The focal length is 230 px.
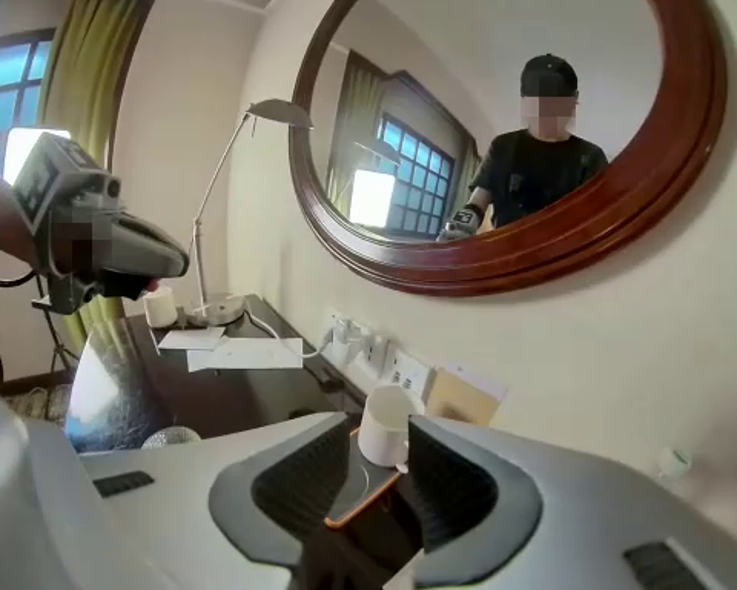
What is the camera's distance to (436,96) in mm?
263

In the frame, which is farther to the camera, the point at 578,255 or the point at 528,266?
the point at 528,266

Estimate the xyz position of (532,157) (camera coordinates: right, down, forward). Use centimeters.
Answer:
(17.5, -14.9, 19.4)

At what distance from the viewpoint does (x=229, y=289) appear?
1235mm

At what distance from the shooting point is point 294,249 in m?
0.606

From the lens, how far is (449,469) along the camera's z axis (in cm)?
7.0

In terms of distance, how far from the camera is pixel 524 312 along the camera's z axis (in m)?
0.236

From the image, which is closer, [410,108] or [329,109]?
[410,108]

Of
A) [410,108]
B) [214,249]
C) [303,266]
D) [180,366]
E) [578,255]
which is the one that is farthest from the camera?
[214,249]

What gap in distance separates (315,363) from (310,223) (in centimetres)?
31.6

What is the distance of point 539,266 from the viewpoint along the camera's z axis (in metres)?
0.198

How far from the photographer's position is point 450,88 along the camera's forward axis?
24.6cm

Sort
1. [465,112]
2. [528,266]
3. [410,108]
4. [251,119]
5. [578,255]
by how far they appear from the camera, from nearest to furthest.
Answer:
1. [578,255]
2. [528,266]
3. [465,112]
4. [410,108]
5. [251,119]

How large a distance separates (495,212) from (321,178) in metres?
0.380

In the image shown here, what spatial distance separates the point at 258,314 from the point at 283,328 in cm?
11.2

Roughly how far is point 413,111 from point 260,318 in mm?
647

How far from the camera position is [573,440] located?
0.195 meters

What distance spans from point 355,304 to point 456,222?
0.248m

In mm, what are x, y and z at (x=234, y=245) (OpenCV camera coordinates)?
(-673, -248, 1060)

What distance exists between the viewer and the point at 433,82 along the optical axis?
261mm

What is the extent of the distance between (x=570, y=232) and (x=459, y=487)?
228mm

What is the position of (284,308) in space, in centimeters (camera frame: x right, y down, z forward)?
(-25.7, 4.0, 69.1)

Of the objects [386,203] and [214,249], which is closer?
[386,203]
